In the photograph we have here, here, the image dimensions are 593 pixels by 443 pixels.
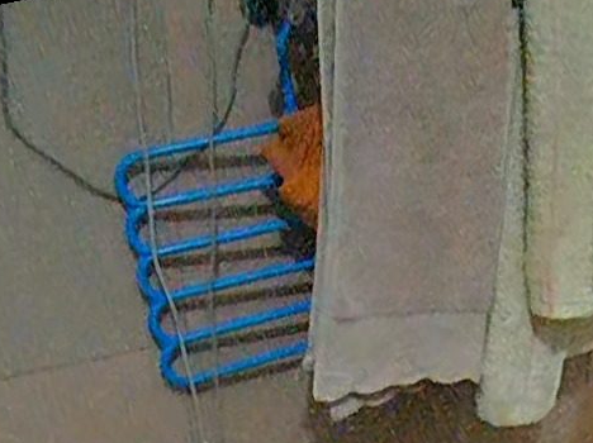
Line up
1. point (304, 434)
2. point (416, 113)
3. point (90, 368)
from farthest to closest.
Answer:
point (304, 434) > point (90, 368) > point (416, 113)

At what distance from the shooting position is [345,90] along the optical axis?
55.6cm

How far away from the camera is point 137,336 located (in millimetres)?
675

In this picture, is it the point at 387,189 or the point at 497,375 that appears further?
the point at 497,375

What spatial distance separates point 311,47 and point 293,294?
0.769ft

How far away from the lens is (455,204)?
2.097 feet

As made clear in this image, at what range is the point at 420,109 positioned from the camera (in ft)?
1.96

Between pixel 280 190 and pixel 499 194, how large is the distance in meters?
0.18

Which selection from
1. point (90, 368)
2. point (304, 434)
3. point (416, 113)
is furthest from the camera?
point (304, 434)

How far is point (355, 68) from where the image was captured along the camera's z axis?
1.824 feet

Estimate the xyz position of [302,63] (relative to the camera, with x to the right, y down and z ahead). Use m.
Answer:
(0.005, -0.124, 0.626)

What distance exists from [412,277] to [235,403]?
218mm

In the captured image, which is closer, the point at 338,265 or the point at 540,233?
the point at 338,265

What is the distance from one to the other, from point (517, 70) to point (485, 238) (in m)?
0.14

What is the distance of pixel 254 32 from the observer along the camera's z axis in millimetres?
636

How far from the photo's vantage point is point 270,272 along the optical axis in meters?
0.72

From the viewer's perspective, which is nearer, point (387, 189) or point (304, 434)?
point (387, 189)

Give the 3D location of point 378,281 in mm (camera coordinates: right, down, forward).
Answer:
(65, 48, 623)

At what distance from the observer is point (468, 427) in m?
0.72

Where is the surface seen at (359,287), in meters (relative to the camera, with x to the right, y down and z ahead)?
(0.049, 0.052, 0.615)

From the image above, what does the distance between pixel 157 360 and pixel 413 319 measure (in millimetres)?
222

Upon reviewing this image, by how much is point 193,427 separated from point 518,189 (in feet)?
1.17

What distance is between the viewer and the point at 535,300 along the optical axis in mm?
674
